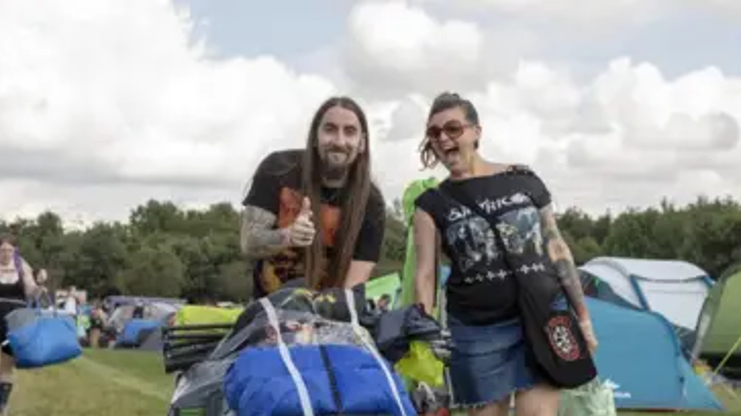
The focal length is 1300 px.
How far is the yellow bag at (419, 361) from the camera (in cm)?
427.3
